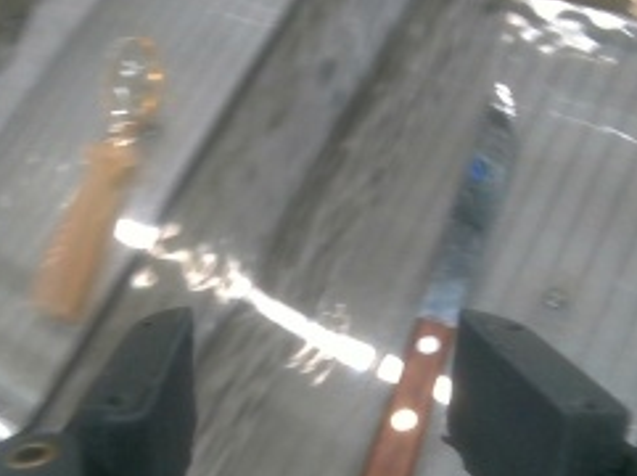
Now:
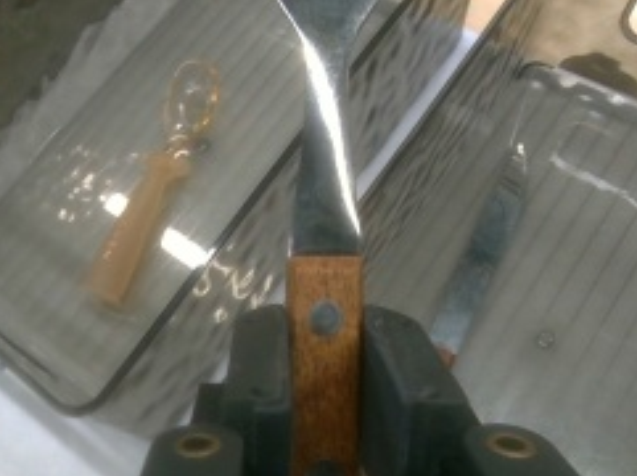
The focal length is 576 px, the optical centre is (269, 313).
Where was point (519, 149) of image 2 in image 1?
[501, 89]
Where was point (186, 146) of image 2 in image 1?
[132, 133]
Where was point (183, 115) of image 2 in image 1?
[126, 99]
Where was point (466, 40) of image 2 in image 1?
out of view
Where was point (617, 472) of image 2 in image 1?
out of view
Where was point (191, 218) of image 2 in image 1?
[144, 210]
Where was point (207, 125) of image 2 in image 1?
[153, 107]
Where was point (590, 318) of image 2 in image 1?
[605, 268]
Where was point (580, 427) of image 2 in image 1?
hidden
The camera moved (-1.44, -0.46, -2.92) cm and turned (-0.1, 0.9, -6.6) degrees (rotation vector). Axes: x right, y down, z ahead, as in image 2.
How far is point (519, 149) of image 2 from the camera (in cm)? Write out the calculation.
Same point in image 1: (501, 89)
Lens distortion: small
Corrected for the turn = (501, 89) rotated by (0.1, -0.9, 6.6) degrees = (515, 117)
Shift in y = 117 − 149 = -32 px
Pixels from centre = 117 − 313 = -196 px
Depth = (focal length × move down − pixels from centre × move ahead) ÷ shift = (576 × (-0.46) − (-196) × (-2.92)) ÷ (-32) = (-264.96 − 572.32) ÷ (-32) = -837.28 ÷ (-32) = 26.2 cm
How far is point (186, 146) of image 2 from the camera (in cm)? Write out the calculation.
Same point in image 1: (132, 133)
Lens distortion: small
Corrected for the turn = (132, 133) rotated by (0.1, -0.9, 6.6) degrees = (144, 116)
Shift in x = 144 − 186 = -42 px
Pixels from centre = 144 − 269 = -125 px
Depth = (focal length × move right − pixels from centre × move ahead) ÷ shift = (576 × (-1.44) − (-125) × (-2.92)) ÷ (-42) = (-829.44 − 365) ÷ (-42) = -1194.44 ÷ (-42) = 28.4 cm
